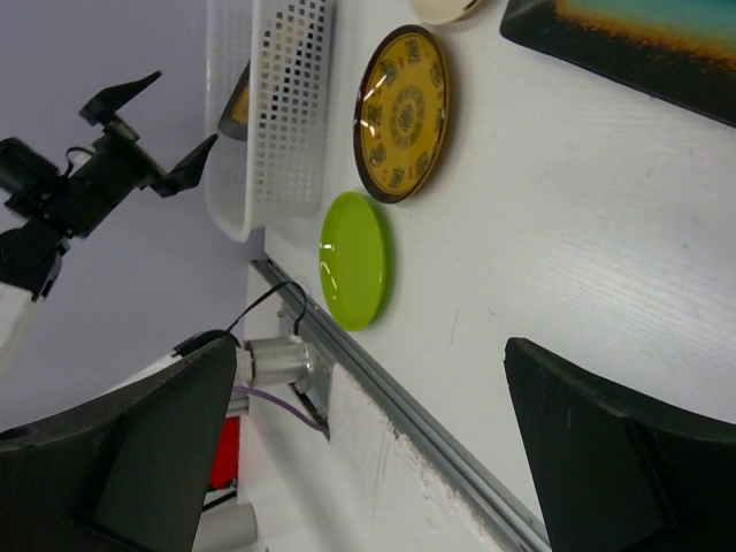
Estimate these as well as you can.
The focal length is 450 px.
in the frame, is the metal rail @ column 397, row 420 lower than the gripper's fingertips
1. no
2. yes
2. yes
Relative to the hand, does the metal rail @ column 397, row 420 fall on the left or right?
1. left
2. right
2. right
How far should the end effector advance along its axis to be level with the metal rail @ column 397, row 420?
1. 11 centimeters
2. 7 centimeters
1. 11 centimeters
